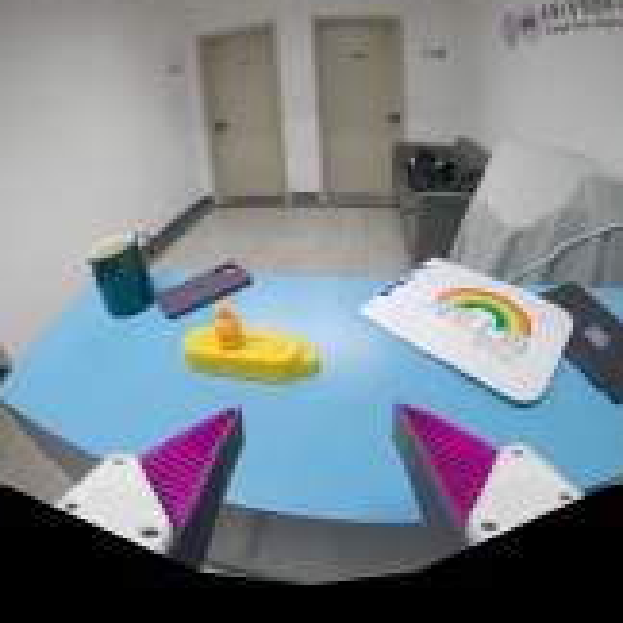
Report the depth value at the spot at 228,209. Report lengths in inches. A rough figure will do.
144in

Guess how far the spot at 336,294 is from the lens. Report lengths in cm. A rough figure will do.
54cm

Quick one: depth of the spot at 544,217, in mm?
666mm

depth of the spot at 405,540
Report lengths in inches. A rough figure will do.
11in

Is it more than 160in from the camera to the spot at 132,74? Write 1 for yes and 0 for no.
0

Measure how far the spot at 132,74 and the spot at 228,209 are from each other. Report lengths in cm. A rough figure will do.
192cm

